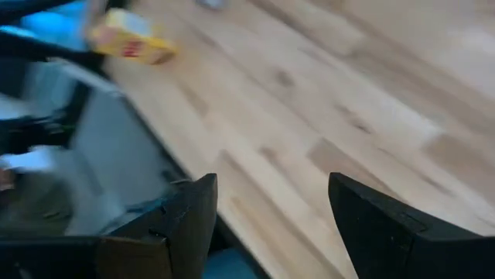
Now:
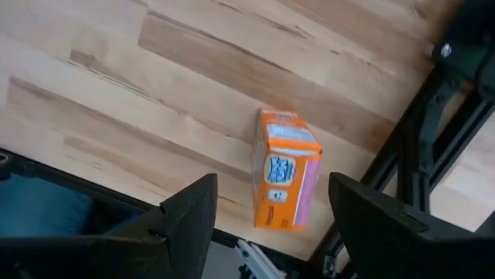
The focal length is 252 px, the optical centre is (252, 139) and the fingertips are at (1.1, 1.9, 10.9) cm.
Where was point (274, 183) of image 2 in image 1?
out of view
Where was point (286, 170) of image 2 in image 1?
out of view
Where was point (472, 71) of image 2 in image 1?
out of view
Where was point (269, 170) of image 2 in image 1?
out of view
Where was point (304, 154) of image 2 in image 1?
out of view
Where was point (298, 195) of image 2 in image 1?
out of view
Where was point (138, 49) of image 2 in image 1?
[304, 158]
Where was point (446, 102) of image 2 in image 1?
out of view
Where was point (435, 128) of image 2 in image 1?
out of view
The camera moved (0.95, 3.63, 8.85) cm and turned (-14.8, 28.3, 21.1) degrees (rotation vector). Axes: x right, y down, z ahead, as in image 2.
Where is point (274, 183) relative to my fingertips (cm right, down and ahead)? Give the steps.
In image 1: out of view, so can't triangulate
Depth by eye ≈ 18.0 cm
Right of the camera = (x − centre x) × depth / focal length = (274 − 252) × 18.0 / 252 = 1.6 cm
Down from the camera = (y − centre y) × depth / focal length = (183 − 139) × 18.0 / 252 = 3.1 cm
Offset = (right, down, depth) − fingertips = (1.6, 3.1, 18.0) − (1.1, 1.9, 10.9) = (0.5, 1.2, 7.1) cm
Between the fingers? no
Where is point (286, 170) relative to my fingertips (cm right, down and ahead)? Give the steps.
In image 1: out of view, so can't triangulate
Depth by eye ≈ 17.6 cm
Right of the camera = (x − centre x) × depth / focal length = (286 − 252) × 17.6 / 252 = 2.4 cm
Down from the camera = (y − centre y) × depth / focal length = (170 − 139) × 17.6 / 252 = 2.2 cm
Offset = (right, down, depth) − fingertips = (2.4, 2.2, 17.6) − (1.1, 1.9, 10.9) = (1.3, 0.3, 6.7) cm
Between the fingers? no
